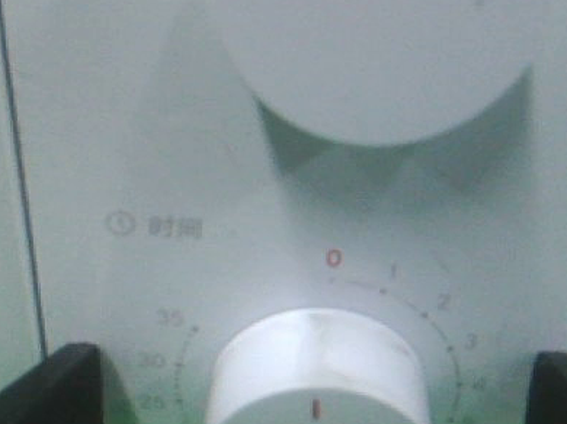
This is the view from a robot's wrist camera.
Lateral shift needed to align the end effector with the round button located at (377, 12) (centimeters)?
0.5 cm right
